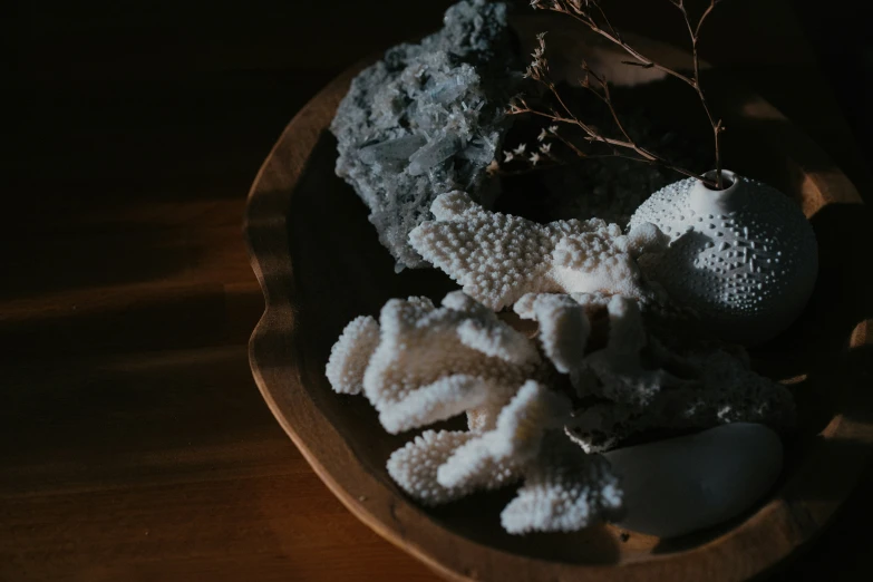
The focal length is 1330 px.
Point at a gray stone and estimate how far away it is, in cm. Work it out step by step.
Location: (697, 478)
Endpoints: (626, 498), (782, 452)
Apparent span = sqrt((782 - 626)^2 + (498 - 452)^2) = 163 px
True span ≈ 6.9 cm
Distance = focal length * true span / apparent span = 1330 * 6.9 / 163 = 56.3 cm
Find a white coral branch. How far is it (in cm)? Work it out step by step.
Location: (530, 253)
Endpoints: (409, 240), (663, 246)
Apparent span = sqrt((663 - 409)^2 + (246 - 240)^2) = 254 px
True span ≈ 11.8 cm
Distance = focal length * true span / apparent span = 1330 * 11.8 / 254 = 61.8 cm
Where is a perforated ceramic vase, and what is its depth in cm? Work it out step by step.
Location: (734, 255)
Endpoints: (656, 193), (801, 309)
Apparent span = sqrt((801 - 656)^2 + (309 - 193)^2) = 186 px
True span ≈ 8.5 cm
Distance = focal length * true span / apparent span = 1330 * 8.5 / 186 = 60.8 cm
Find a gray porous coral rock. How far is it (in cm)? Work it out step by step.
Location: (494, 407)
Endpoints: (356, 318), (601, 519)
Apparent span = sqrt((601 - 356)^2 + (519 - 318)^2) = 317 px
True span ≈ 13.1 cm
Distance = focal length * true span / apparent span = 1330 * 13.1 / 317 = 55.0 cm
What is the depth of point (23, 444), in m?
0.66
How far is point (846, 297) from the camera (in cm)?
64.5
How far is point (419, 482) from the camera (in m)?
0.56
